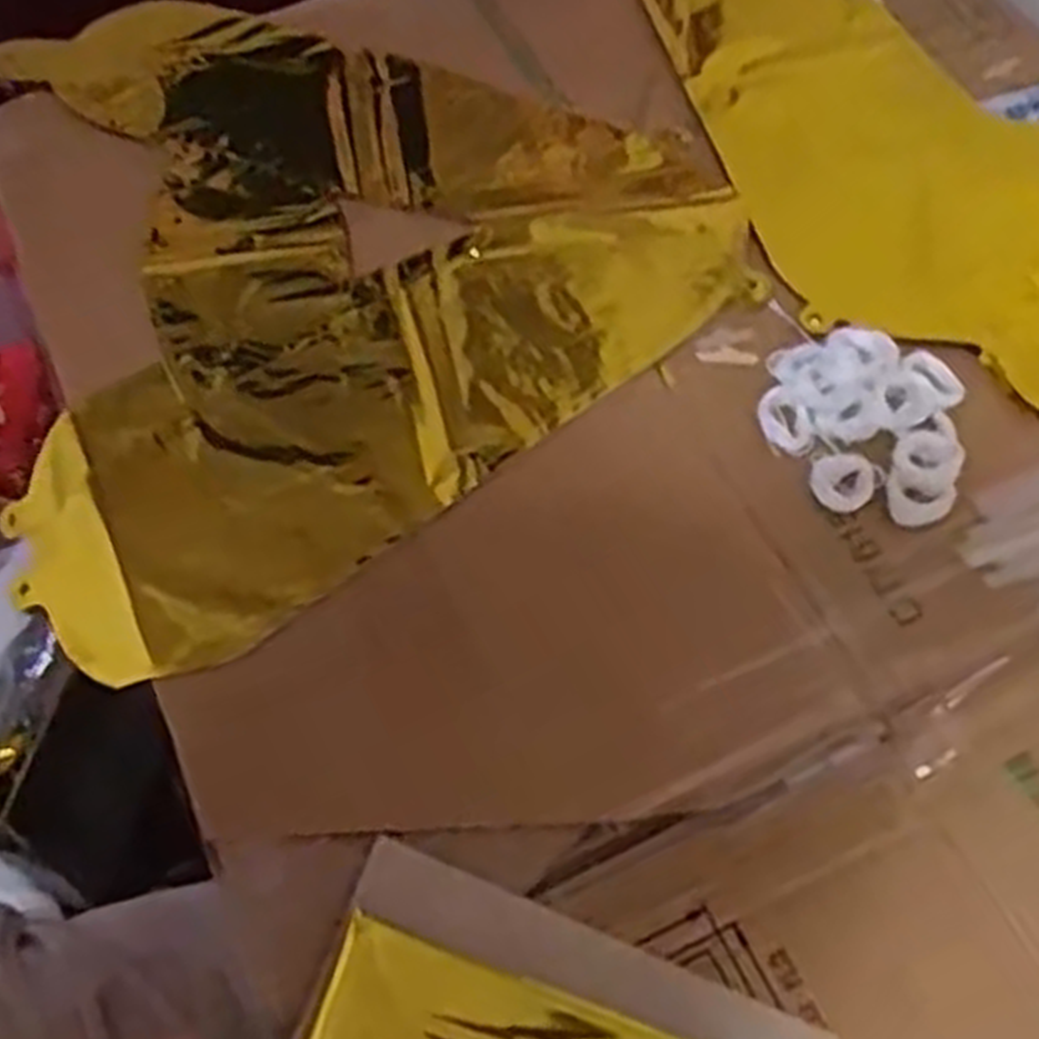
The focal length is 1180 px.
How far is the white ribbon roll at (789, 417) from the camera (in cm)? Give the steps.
Opposite edges: (768, 389), (804, 455)
Physical span: about 3.3 cm
Apparent span = sqrt((804 - 768)^2 + (455 - 389)^2) = 75 px
Depth = focal length * physical span / apparent span = 1180 * 3.3 / 75 = 51.9 cm
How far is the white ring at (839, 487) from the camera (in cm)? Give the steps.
Opposite edges: (809, 483), (878, 483)
Physical span: about 2.9 cm
Apparent span = 878 - 809 = 69 px
Depth = focal length * physical span / apparent span = 1180 * 2.9 / 69 = 49.6 cm
